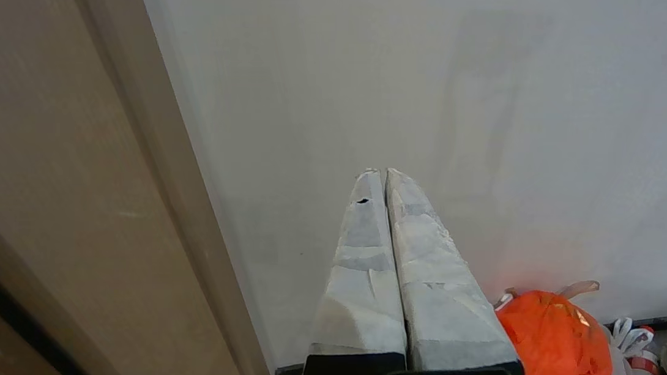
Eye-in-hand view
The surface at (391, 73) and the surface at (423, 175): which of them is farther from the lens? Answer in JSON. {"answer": "surface at (423, 175)"}
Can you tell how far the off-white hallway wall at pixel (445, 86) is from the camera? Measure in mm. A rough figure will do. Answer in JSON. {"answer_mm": 541}
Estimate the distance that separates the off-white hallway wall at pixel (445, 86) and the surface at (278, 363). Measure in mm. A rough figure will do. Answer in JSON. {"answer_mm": 742}
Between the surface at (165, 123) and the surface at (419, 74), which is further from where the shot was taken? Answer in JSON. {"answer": "surface at (419, 74)"}
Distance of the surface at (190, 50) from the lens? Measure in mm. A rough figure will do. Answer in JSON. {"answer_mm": 486}
